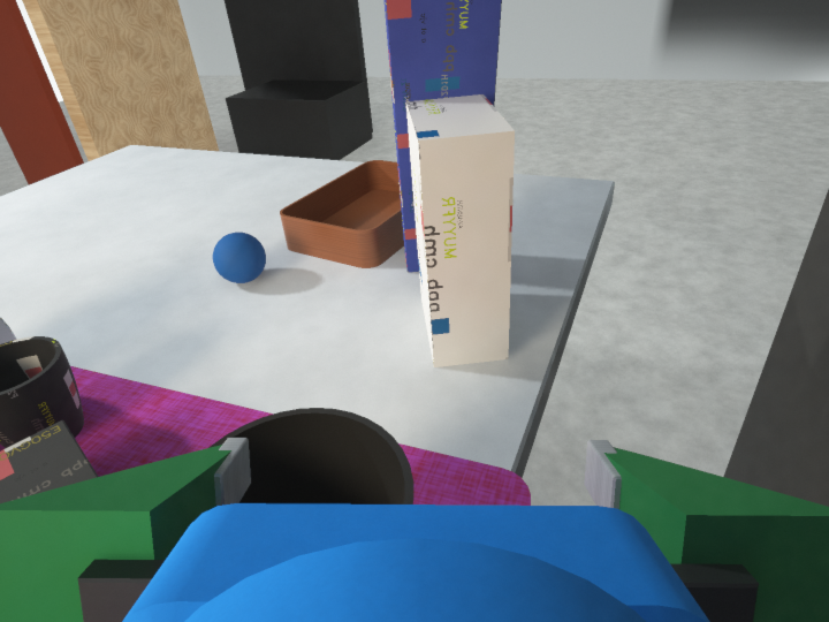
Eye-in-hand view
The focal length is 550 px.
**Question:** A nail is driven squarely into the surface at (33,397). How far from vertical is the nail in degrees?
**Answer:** 86

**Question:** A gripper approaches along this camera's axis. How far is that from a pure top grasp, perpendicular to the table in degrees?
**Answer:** 56

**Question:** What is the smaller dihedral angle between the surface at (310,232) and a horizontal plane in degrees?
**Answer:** 90

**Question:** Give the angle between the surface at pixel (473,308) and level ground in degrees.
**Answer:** 90

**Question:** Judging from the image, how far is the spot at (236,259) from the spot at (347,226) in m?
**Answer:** 0.135

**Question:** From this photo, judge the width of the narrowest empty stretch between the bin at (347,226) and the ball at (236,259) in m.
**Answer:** 0.036

